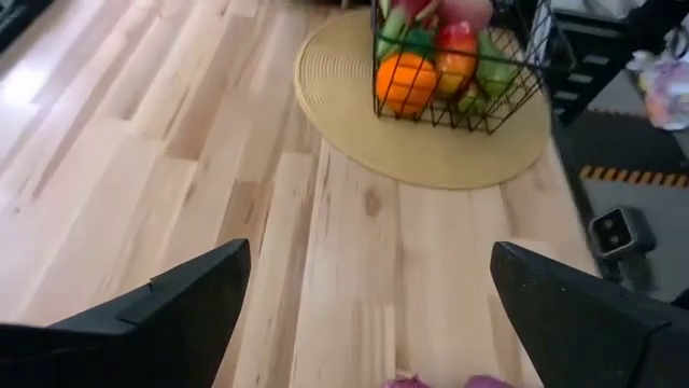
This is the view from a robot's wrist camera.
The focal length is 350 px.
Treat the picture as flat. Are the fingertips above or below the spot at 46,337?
The fingertips appear above the spot at 46,337 in the picture.
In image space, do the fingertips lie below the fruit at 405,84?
Yes.
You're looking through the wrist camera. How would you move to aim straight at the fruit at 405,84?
You'd go 2.2 in right and 1.6 in up.
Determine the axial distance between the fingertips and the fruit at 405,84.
Approximately 12.8 in.
